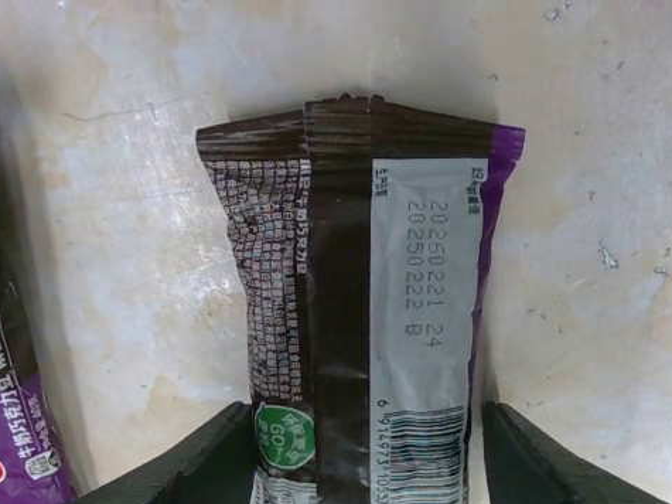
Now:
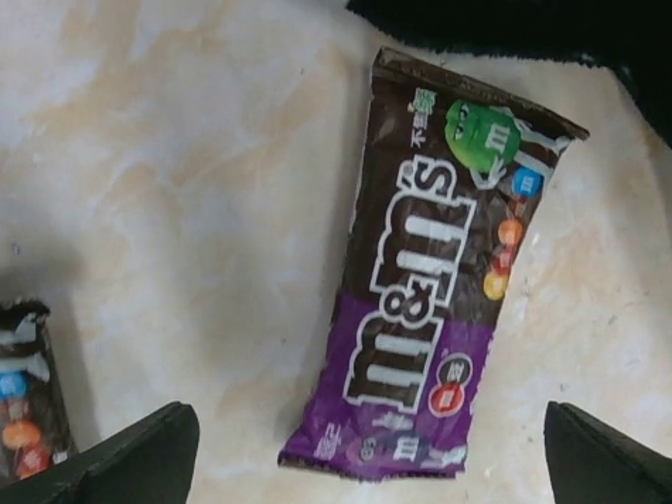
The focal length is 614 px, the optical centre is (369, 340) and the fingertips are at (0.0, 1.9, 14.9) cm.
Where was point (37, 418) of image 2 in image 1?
out of view
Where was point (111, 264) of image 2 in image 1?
[83, 92]
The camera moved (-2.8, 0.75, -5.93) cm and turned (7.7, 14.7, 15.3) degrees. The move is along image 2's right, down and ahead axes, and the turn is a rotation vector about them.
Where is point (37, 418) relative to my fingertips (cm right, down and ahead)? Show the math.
In image 1: out of view, so can't triangulate
Estimated depth: about 16.2 cm
Right of the camera = (x - centre x) * depth / focal length = (37 - 369) * 16.2 / 614 = -8.8 cm
Down from the camera = (y - centre y) * depth / focal length = (418 - 340) * 16.2 / 614 = 2.1 cm
Offset = (right, down, depth) - fingertips = (-8.8, 2.1, 16.2) - (0.0, 1.9, 14.9) = (-8.8, 0.2, 1.3) cm
Between the fingers? no
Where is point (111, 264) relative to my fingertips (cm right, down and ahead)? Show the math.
In image 1: (83, 92)
Lens distortion: small
With the camera's turn undone = (83, 92) rotated by (-7.7, -14.7, -15.3) degrees = (-178, 264)
Disparity in x = -178 - 111 = -289 px
Pixels from centre = -178 - 369 = -547 px
Depth = (focal length * move right - pixels from centre * move ahead) / disparity = (614 * (-2.8) - (-547) * (-5.93)) / (-289) = (-1719.2 - 3243.71) / (-289) = -4962.91 / (-289) = 17.2 cm
Right of the camera = (x - centre x) * depth / focal length = (111 - 369) * 17.2 / 614 = -7.2 cm
Down from the camera = (y - centre y) * depth / focal length = (264 - 340) * 17.2 / 614 = -2.1 cm
Offset = (right, down, depth) - fingertips = (-7.2, -2.1, 17.2) - (0.0, 1.9, 14.9) = (-7.2, -4.0, 2.3) cm
Between the fingers? no
